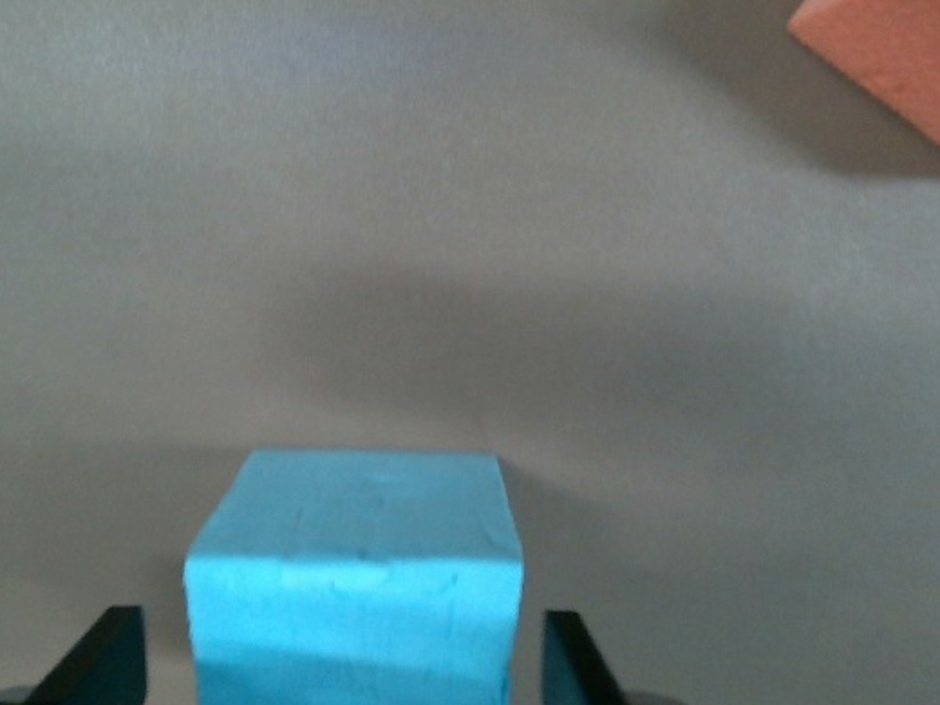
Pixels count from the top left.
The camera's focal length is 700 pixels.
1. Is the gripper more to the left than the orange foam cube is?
yep
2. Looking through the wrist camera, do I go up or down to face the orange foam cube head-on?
up
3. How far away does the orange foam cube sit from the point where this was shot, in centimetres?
13
